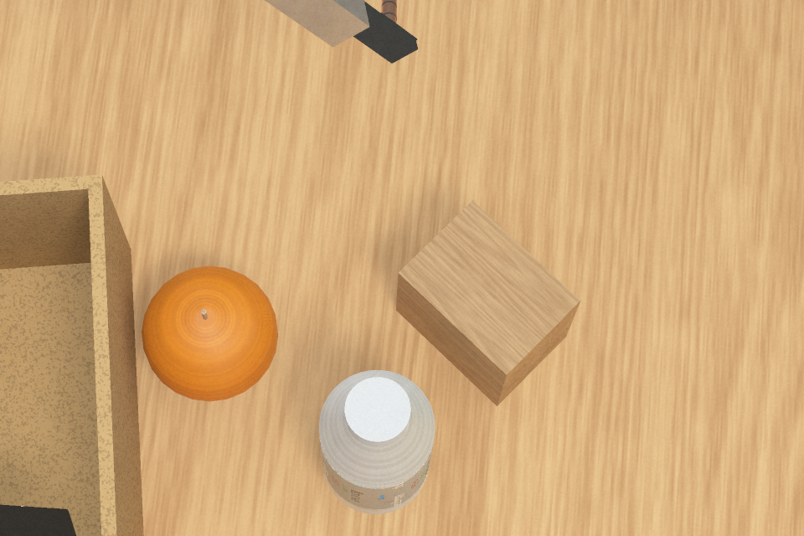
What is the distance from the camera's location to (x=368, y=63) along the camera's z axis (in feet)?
3.49

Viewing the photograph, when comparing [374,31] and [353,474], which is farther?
[353,474]

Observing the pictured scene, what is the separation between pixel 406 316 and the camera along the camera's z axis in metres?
1.02

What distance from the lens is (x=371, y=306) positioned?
102.6cm

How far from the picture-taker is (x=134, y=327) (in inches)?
40.15

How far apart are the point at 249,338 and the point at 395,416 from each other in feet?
0.37

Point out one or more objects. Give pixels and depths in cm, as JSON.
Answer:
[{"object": "bottle", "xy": [376, 440], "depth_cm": 87.9}]

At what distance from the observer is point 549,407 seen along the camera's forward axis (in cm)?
101.2

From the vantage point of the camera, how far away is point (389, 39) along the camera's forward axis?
78.9 cm

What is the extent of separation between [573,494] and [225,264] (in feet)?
0.72

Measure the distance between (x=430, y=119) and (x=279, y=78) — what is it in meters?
0.09

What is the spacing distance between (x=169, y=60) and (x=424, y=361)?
8.57 inches

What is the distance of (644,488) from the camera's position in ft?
3.29

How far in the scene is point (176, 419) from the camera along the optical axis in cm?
100.7

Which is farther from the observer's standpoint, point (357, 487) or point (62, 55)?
point (62, 55)

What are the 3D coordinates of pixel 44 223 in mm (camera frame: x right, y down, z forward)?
(-176, -22, 958)

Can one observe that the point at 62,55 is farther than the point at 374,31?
Yes

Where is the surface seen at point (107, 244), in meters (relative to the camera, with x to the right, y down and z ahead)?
(-0.139, -0.011, 0.919)
